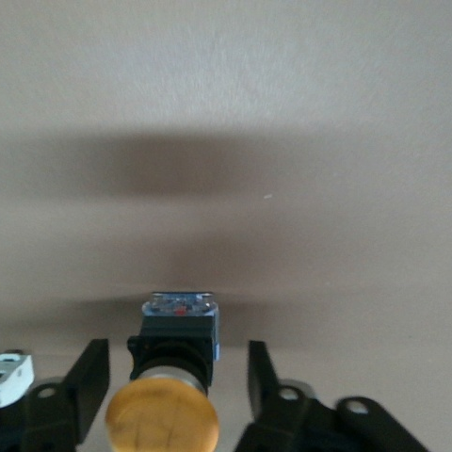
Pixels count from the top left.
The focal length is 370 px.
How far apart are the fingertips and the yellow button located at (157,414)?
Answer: Something like 48 mm.
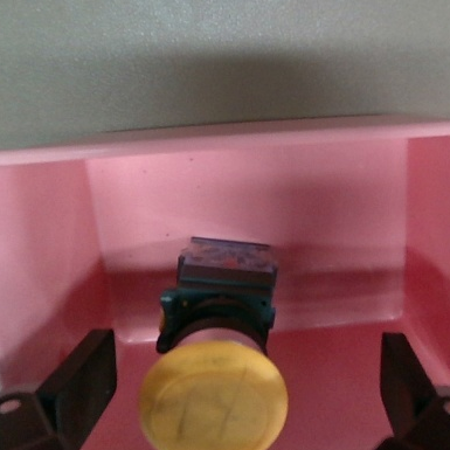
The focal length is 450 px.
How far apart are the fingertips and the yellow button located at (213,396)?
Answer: Something like 52 mm.
